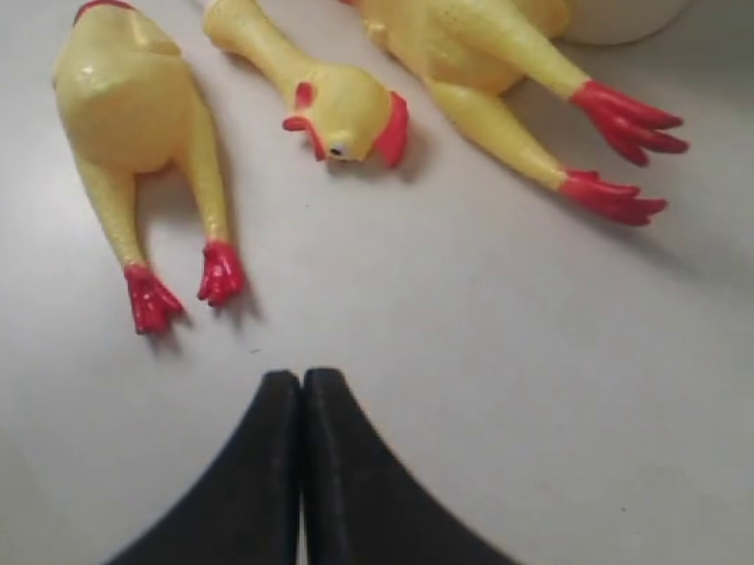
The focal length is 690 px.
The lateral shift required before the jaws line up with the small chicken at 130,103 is 3.6 inches left.
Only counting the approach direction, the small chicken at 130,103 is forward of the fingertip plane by 10.9 inches.
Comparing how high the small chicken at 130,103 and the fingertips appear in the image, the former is higher.
